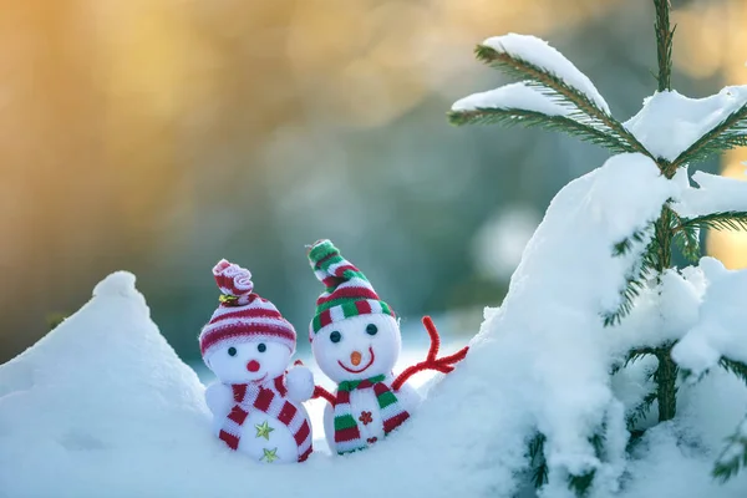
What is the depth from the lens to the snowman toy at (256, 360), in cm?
111.5
